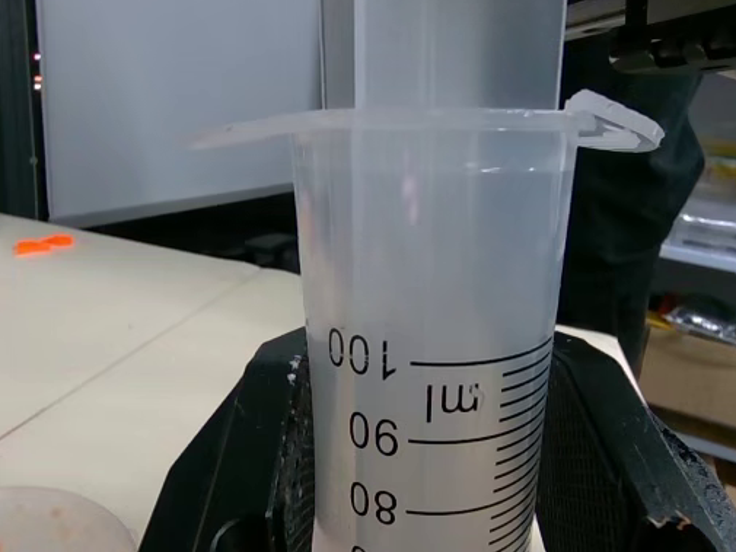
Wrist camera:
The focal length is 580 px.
Give the depth of the spot at pixel (400, 128) relative to the camera.
a) 26.7 cm b) 16.8 cm c) 10.5 cm d) 6.6 cm
d
From the camera, how far is the spot at pixel (277, 466)?
a) 2.9 cm b) 6.2 cm
b
How long would a straight line from the spot at pixel (538, 223) to the spot at pixel (16, 546) be?
a) 18.5 cm b) 27.5 cm c) 12.4 cm
b
Can you tell if the spot at pixel (140, 369) is closer to the camera than the spot at pixel (538, 223)?
a) Yes b) No
b
Can you tell me whether the spot at pixel (440, 174) or the spot at pixel (16, 546) is closer to the camera?
a) the spot at pixel (16, 546) b) the spot at pixel (440, 174)
b
